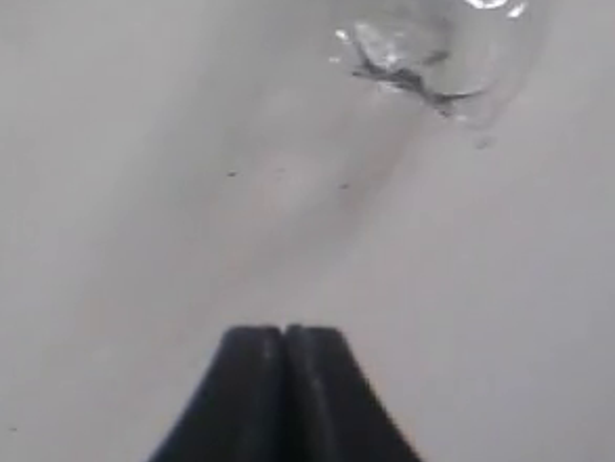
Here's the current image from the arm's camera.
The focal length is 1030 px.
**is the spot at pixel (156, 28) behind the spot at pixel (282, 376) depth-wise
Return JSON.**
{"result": true}

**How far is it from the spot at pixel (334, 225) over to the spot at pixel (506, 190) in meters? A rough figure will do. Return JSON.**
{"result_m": 0.06}

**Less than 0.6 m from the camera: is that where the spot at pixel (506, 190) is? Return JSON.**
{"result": true}

